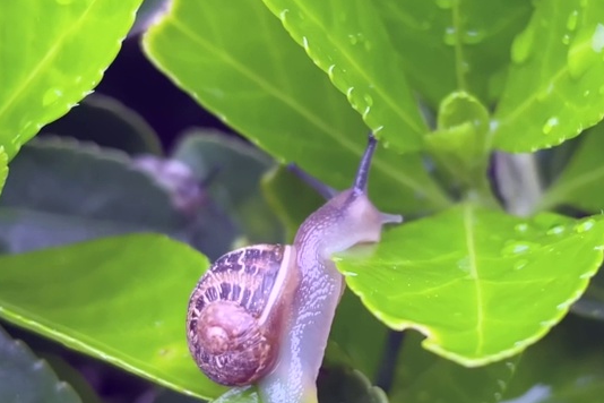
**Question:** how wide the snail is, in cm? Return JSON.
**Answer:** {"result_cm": 1.9}

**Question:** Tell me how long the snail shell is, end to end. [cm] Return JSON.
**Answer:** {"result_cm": 1.9}

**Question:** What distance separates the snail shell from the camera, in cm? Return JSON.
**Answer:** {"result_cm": 16.4}

